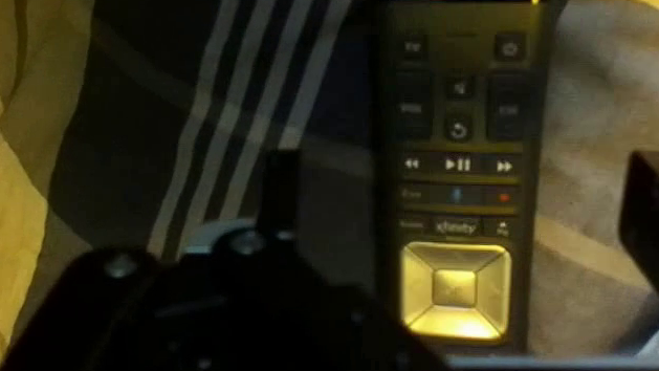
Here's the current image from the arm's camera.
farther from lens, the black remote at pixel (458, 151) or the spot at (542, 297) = spot at (542, 297)
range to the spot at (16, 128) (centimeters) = 33
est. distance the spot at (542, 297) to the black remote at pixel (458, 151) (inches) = 3
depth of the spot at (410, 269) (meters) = 0.24
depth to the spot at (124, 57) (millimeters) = 266
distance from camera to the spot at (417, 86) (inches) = 8
